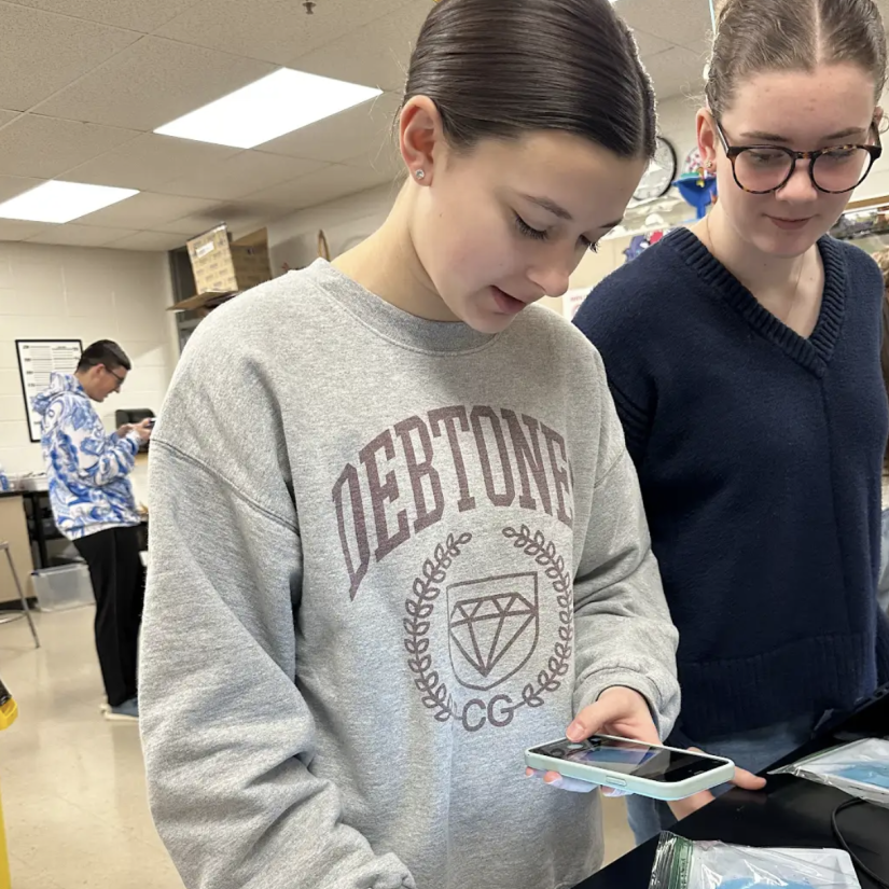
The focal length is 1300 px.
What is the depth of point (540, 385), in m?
1.10
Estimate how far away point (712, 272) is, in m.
1.27
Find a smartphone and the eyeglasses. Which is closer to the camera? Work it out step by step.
Smartphone: pixel (631, 765), depth ≈ 92.8 cm
Eyeglasses: pixel (786, 160), depth ≈ 115.4 cm
Comparison: 92.8 < 115.4
Closer: smartphone
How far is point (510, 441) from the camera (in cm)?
105.6
